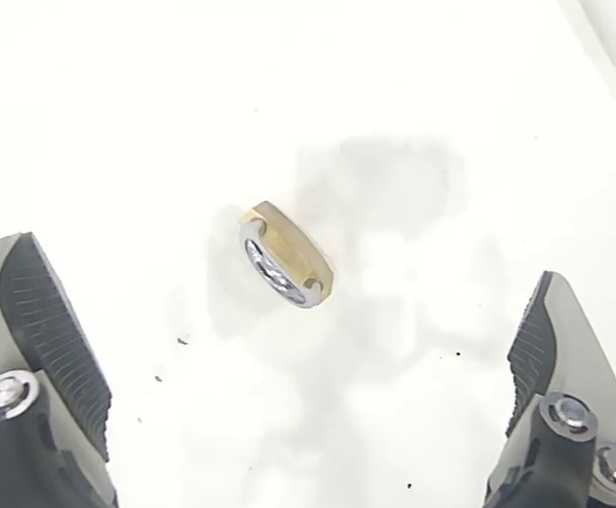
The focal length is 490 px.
### Could you estimate how far pixel (493,312) is from the camera? Round it.
Depth: 21 cm.

### hey which is further back, pixel (152,82) or pixel (18,418)
That's pixel (152,82).

### What's nearer the camera in this picture, pixel (239,86) or pixel (341,489)?
Looks like pixel (239,86).

### Estimate how far from the lens pixel (393,462) is. Round it.
Looks like 23 cm.

